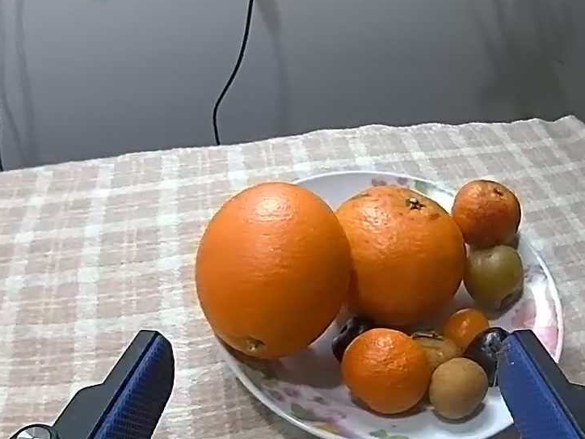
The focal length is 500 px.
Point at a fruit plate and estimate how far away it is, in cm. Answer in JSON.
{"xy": [303, 390], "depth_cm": 19.9}
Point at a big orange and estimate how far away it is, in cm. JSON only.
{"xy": [271, 273], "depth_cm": 17.6}
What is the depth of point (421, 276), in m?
0.218
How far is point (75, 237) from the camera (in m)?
0.280
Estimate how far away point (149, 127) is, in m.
0.507
